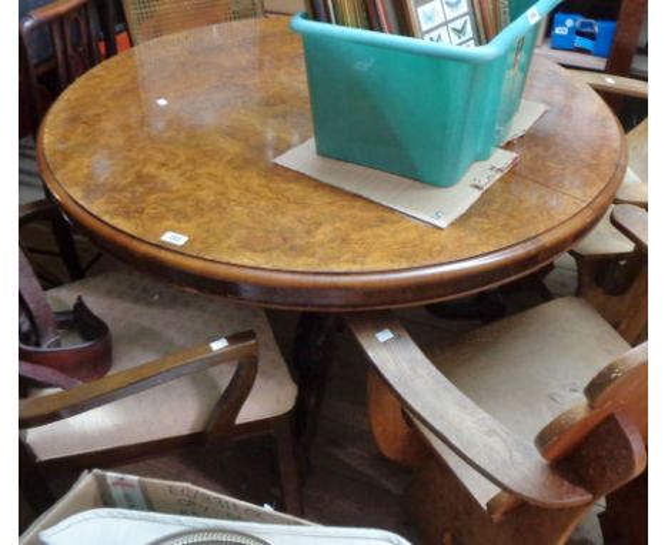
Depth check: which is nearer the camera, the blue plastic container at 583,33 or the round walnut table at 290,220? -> The round walnut table
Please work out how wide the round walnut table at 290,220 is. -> 109 centimetres
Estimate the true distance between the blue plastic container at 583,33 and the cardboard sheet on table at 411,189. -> 166 centimetres
